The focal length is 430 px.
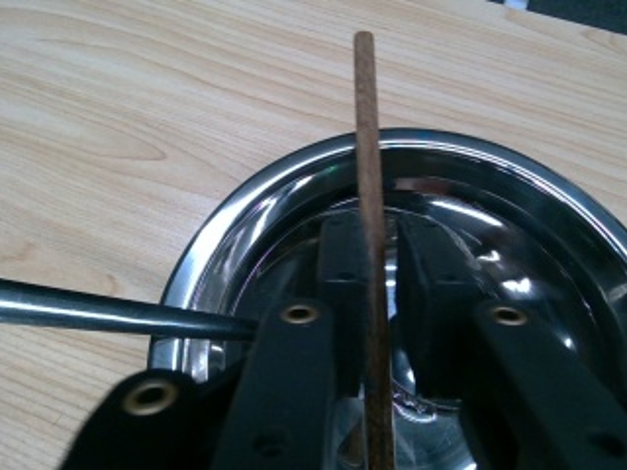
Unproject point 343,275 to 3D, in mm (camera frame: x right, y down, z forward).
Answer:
(6, 7, 77)

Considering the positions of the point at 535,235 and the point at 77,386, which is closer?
the point at 535,235

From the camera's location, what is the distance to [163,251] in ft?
0.584

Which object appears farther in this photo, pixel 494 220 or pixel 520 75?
pixel 520 75

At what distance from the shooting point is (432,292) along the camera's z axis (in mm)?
73

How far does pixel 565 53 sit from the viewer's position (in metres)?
0.228

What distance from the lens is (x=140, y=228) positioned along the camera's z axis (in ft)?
0.603

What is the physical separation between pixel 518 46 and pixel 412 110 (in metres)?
0.082

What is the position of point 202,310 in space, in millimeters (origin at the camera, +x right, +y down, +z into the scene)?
(-27, 19, 107)

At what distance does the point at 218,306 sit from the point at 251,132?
0.115 m

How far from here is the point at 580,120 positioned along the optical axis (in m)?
0.204

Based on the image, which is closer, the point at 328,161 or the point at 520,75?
the point at 328,161

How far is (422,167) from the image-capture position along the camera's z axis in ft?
0.450

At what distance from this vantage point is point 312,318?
0.070 m

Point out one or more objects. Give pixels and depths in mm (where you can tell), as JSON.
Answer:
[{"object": "brown stick", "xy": [367, 126]}, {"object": "steel bowl", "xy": [557, 196], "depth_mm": 124}]

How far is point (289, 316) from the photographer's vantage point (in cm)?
7.2

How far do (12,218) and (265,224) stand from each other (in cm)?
12.6
